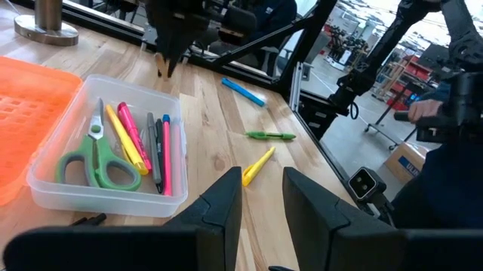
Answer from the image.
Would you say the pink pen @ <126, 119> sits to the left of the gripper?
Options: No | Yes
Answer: Yes
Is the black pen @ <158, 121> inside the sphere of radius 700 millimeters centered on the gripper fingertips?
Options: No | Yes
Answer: Yes
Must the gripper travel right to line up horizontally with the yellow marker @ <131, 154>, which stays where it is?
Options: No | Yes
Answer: No
